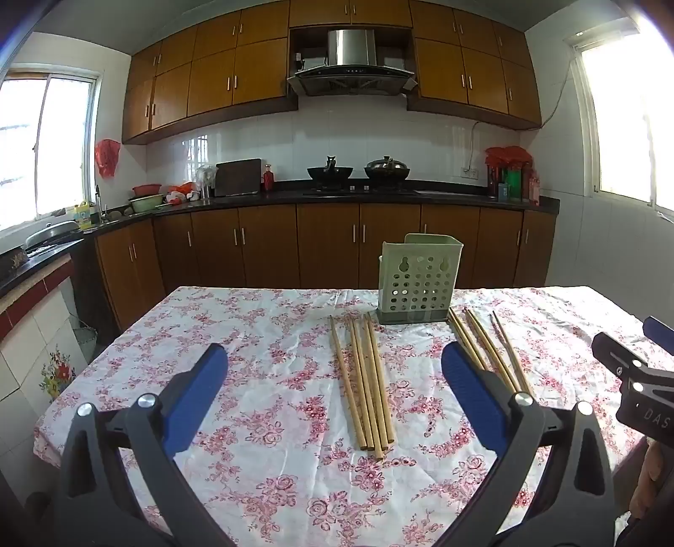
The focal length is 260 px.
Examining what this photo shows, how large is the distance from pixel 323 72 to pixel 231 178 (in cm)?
113.3

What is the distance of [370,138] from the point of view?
6.072 ft

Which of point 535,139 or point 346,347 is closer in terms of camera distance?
point 346,347

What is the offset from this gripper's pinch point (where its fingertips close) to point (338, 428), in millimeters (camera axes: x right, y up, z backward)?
(4, -125, -104)

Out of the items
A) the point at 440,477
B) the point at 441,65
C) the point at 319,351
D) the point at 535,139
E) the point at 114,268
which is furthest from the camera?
the point at 535,139

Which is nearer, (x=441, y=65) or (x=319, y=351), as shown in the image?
(x=319, y=351)

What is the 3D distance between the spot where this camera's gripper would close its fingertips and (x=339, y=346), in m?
0.25

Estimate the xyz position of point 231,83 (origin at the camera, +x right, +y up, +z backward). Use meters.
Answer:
(-0.752, 1.386, -1.384)

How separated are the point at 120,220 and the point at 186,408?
191.4cm

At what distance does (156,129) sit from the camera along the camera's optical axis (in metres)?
1.52

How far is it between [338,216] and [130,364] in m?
1.36

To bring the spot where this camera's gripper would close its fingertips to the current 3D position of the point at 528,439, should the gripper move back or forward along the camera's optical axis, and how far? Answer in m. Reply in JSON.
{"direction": "back", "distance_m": 0.085}

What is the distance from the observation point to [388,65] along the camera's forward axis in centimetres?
160.2

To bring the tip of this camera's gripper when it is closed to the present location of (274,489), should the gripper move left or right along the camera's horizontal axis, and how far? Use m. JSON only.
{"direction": "left", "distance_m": 0.053}

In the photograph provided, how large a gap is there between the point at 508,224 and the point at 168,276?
99.28 inches

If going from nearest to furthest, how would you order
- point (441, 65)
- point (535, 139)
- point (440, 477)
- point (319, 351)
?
point (440, 477) → point (319, 351) → point (441, 65) → point (535, 139)

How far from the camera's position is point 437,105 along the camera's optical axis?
151.8 centimetres

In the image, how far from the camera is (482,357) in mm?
327

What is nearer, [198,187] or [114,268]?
[114,268]

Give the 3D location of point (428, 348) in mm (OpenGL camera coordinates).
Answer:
(140, -111, -361)

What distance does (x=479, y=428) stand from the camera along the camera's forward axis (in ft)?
0.23

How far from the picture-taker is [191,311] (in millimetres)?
462

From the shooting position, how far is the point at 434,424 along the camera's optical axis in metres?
0.23

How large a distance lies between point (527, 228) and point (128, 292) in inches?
109.68

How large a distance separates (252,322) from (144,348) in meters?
0.21

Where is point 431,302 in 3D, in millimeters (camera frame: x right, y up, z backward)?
(163, -48, -420)

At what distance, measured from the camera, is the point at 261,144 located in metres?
1.90
